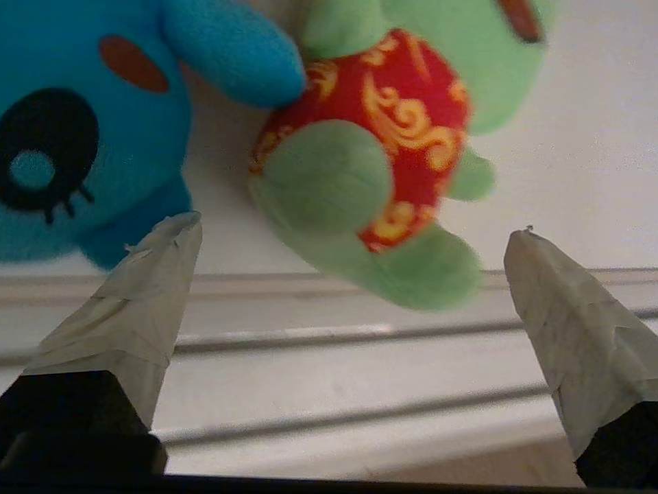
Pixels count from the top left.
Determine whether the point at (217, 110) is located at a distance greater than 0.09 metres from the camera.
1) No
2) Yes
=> 2)
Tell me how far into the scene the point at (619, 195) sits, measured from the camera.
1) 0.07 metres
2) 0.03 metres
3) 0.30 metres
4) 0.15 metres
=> 3)
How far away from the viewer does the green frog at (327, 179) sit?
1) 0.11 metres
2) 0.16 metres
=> 2)
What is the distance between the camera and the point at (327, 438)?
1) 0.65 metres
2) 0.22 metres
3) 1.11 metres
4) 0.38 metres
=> 2)
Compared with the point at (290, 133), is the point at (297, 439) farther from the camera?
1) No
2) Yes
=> 2)
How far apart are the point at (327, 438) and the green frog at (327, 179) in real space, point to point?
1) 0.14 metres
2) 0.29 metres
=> 1)
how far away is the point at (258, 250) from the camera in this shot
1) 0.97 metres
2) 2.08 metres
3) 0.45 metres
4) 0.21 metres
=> 4)
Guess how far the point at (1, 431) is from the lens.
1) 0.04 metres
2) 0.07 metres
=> 2)
